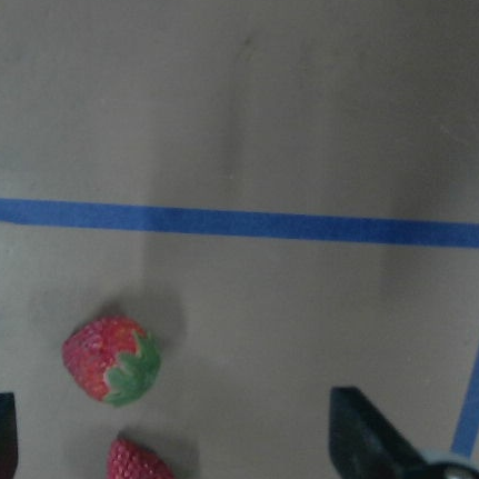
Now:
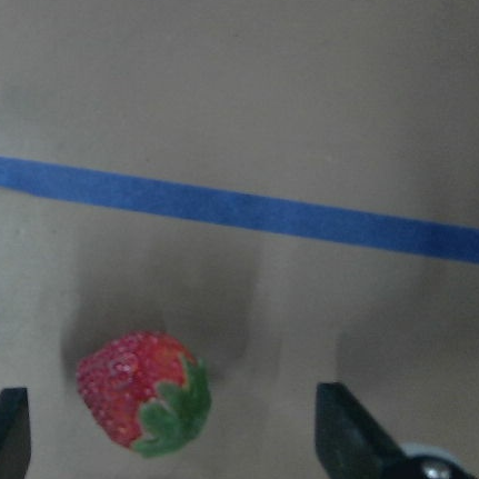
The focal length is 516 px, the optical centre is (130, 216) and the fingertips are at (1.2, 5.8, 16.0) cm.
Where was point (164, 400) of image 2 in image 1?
[123, 365]
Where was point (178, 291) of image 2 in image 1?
[131, 283]
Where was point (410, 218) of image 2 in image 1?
[295, 213]
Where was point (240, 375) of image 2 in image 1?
[184, 340]
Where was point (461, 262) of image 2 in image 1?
[337, 242]
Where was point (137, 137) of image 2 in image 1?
[88, 174]
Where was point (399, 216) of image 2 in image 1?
[287, 212]
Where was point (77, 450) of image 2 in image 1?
[69, 407]
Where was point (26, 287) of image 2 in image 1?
[18, 291]
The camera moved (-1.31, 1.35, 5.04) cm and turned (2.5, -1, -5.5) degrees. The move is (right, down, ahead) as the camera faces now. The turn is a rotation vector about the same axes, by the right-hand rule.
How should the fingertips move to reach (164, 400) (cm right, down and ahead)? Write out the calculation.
Same point in image 1: (123, 365)
Lens distortion: small
Without the rotation = (123, 365) rotated by (-2.5, 1, 5.5) degrees = (116, 389)
Parallax in x = 116 - 164 = -48 px
Pixels from centre = 116 - 130 = -14 px
Depth = (focal length × move right - pixels from centre × move ahead) / parallax = (516 × (-1.31) - (-14) × 5.04) / (-48) = (-675.96 - (-70.56)) / (-48) = -605.4 / (-48) = 12.6 cm
Right of the camera = (x - centre x) × depth / focal length = (164 - 130) × 12.6 / 516 = 0.8 cm
Down from the camera = (y - centre y) × depth / focal length = (400 - 216) × 12.6 / 516 = 4.5 cm
From the fingertips = (right, down, depth) - fingertips = (0.8, 4.5, 12.6) - (1.2, 5.8, 16.0) = (-0.4, -1.3, -3.4) cm
Would closing now pinch that exact spot? maybe
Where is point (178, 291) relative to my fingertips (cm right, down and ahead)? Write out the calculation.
Same point in image 1: (131, 283)
Lens distortion: small
Without the rotation = (131, 283) rotated by (-2.5, 1, 5.5) degrees = (132, 306)
Parallax in x = 132 - 178 = -46 px
Pixels from centre = 132 - 130 = 2 px
Depth = (focal length × move right - pixels from centre × move ahead) / parallax = (516 × (-1.31) - 2 × 5.04) / (-46) = (-675.96 - 10.08) / (-46) = -686.04 / (-46) = 14.9 cm
Right of the camera = (x - centre x) × depth / focal length = (178 - 130) × 14.9 / 516 = 1.4 cm
Down from the camera = (y - centre y) × depth / focal length = (291 - 216) × 14.9 / 516 = 2.2 cm
From the fingertips = (right, down, depth) - fingertips = (1.4, 2.2, 14.9) - (1.2, 5.8, 16.0) = (0.2, -3.6, -1.1) cm
Would closing now pinch that exact spot? no
